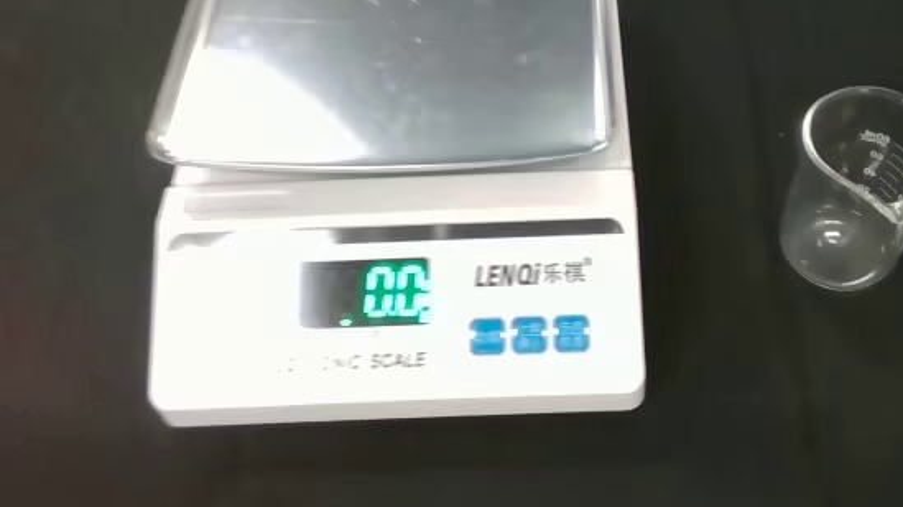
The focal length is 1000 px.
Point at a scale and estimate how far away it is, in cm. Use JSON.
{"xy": [397, 219], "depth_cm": 39.5}
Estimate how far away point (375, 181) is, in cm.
39.9
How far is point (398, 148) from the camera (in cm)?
39.8
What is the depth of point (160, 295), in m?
0.389
